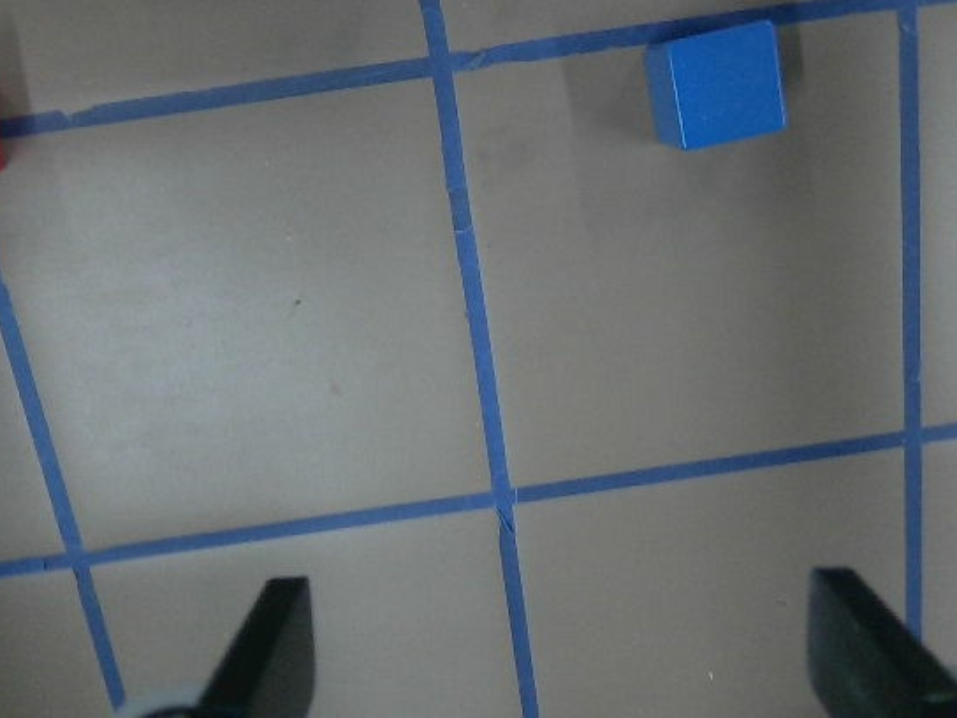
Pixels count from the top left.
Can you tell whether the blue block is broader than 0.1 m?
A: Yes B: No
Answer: B
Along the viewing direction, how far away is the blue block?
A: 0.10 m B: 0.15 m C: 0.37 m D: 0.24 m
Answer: C
